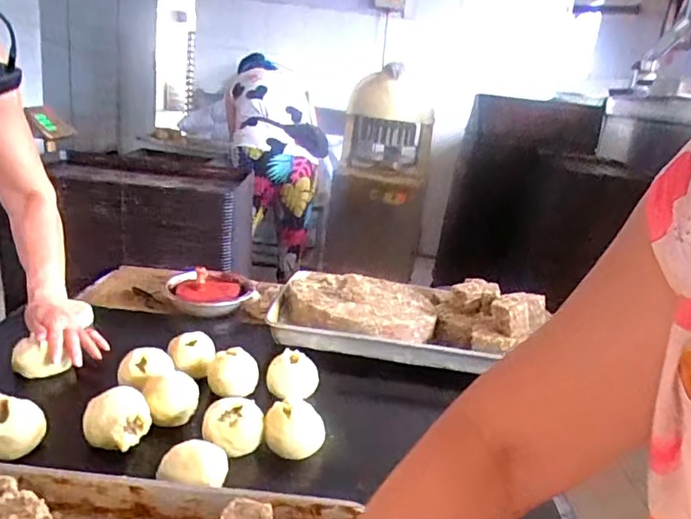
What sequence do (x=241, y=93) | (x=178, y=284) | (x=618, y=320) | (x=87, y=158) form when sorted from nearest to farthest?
(x=618, y=320), (x=178, y=284), (x=87, y=158), (x=241, y=93)

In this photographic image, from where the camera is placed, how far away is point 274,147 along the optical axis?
263.9 cm

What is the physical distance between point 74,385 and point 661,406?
2.798 feet

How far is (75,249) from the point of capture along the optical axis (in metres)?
1.322

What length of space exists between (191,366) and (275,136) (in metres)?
1.921

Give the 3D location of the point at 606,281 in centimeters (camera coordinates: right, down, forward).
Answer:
(14.9, 1.3, 31.5)

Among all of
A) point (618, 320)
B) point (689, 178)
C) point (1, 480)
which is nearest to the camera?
point (689, 178)

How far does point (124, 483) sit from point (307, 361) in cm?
34.5

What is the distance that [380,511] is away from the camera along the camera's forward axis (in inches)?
13.75

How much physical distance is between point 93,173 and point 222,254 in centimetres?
43.0

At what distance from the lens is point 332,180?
2.961m

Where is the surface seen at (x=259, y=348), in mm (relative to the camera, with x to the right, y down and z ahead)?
(-177, 181, 1133)

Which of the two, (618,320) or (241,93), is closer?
(618,320)

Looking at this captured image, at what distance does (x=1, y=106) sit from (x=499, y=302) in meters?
0.906

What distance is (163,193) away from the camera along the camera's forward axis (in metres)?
1.341

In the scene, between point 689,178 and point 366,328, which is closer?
point 689,178

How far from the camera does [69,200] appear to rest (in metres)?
1.357

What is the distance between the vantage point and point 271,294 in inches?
47.19

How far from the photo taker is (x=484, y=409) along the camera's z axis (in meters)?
0.349

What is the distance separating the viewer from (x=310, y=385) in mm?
879

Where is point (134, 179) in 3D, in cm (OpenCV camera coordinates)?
(-59.6, -22.5, 156.6)

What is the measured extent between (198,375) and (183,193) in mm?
617

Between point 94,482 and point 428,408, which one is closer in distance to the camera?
point 94,482
